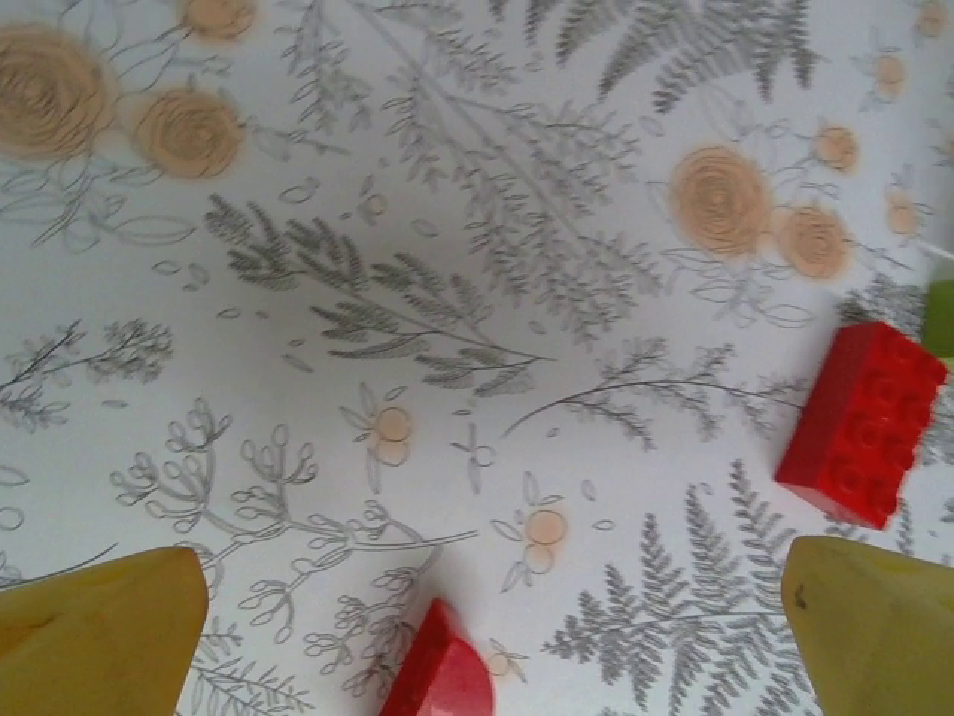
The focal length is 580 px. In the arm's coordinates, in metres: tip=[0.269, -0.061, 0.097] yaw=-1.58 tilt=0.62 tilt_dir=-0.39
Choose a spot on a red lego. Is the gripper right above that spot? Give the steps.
Red lego: at (866, 416)
Going straight down, the gripper lands at: (420, 505)
Error right in the picture ≈ 0.146 m
Error up in the picture ≈ 0.024 m
Picture right, in the arm's axes = (cos(yaw), sin(yaw)) = (cos(-1.58), sin(-1.58)) = (-0.009, -1.000)
Picture up, in the arm's axes = (-sin(yaw), cos(yaw)) = (1.000, -0.009)
Move = error right · picture right + error up · picture up = 0.146 · (-0.009, -1.000) + 0.024 · (1.000, -0.009) = (0.023, -0.146) m
Goal = tip + move = (0.269, -0.061) + (0.023, -0.146) = (0.292, -0.207) m
Length of the move = √(0.023² + (-0.146)²) = 0.148 m
Lined up (within 0.02 m)? 0.148 ≥ 0.02, so no
